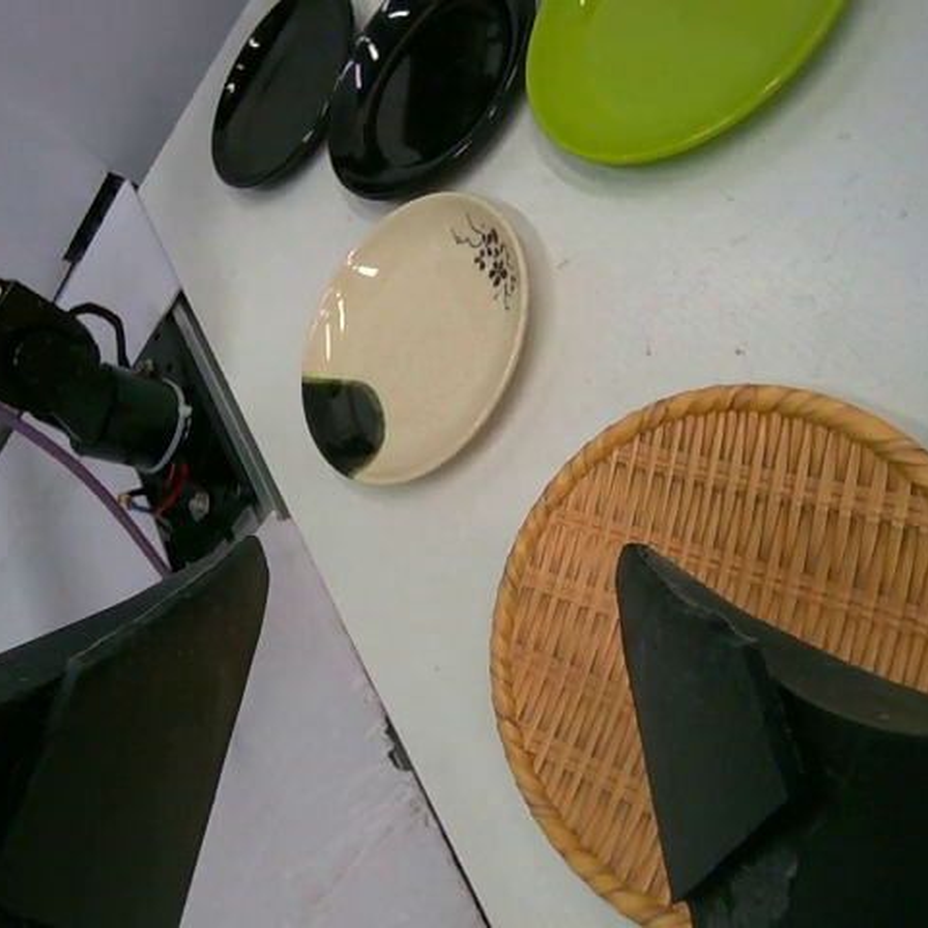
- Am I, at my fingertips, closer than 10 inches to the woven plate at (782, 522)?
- yes
